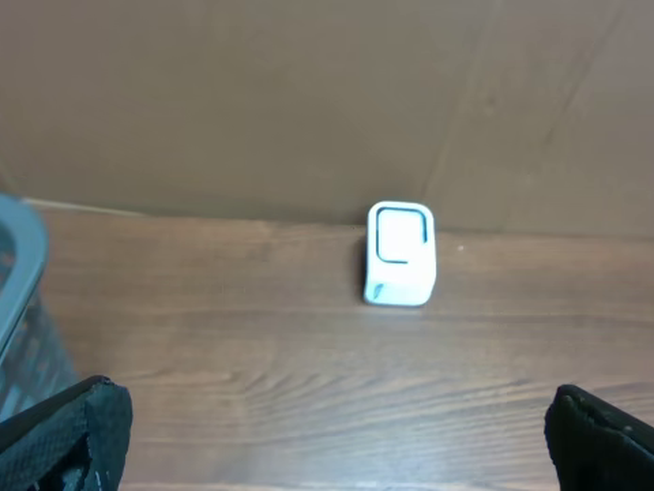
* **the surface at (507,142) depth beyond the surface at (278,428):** 10 centimetres
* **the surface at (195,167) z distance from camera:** 66 centimetres
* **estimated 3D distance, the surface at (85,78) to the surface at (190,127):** 14 centimetres
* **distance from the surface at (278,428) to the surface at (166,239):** 33 centimetres
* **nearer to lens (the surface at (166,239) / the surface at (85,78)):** the surface at (85,78)
